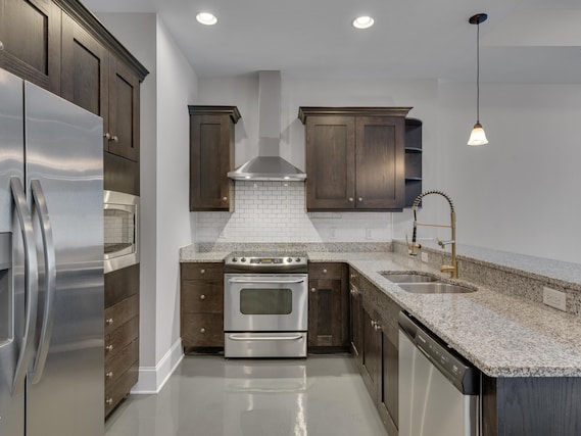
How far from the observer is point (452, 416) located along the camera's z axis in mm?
1114

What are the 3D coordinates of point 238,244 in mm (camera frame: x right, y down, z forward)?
(-602, 308, 3913)

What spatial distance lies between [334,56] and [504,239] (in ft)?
9.68

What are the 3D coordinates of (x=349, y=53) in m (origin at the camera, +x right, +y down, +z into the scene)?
(0.59, -1.63, 3.34)

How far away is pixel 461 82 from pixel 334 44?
1892 millimetres

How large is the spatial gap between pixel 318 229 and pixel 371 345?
5.88ft

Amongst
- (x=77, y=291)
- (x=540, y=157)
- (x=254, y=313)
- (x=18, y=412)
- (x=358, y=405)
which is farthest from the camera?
(x=540, y=157)

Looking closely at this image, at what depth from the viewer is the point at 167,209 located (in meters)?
2.90

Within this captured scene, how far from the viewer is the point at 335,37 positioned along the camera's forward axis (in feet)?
9.91

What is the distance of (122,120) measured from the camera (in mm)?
2362

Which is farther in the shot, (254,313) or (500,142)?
(500,142)

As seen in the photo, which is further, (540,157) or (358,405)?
(540,157)

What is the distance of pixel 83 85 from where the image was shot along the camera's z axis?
75.2 inches

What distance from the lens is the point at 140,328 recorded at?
263 cm

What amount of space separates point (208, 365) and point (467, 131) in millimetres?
3897

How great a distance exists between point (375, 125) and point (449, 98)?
1.22 metres

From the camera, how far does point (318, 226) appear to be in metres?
3.99

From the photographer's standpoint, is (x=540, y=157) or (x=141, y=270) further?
(x=540, y=157)

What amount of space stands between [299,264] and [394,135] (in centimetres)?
174

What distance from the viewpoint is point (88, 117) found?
1.50 meters

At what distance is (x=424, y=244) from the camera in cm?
323

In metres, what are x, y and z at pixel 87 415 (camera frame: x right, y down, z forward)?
(-0.88, 0.85, 1.47)

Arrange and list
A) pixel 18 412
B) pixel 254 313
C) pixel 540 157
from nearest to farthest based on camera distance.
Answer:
pixel 18 412, pixel 254 313, pixel 540 157
